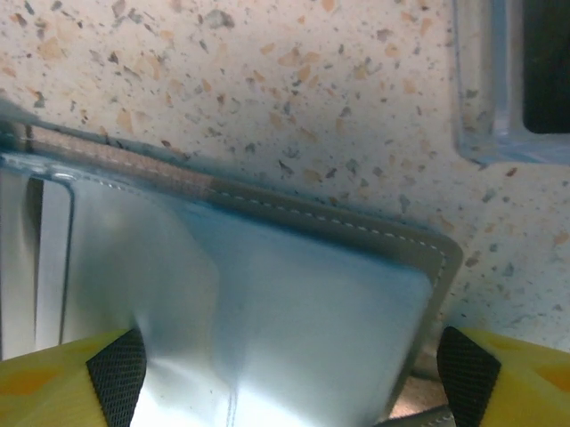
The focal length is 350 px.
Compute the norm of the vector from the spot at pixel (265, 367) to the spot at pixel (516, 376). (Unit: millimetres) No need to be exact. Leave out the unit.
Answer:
53
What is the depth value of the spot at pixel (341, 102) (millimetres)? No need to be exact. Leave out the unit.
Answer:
76
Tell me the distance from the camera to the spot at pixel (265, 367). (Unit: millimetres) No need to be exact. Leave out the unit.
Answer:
86
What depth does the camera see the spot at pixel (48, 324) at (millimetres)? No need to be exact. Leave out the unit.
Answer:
94
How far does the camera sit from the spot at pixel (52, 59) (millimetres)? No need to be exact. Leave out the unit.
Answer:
75
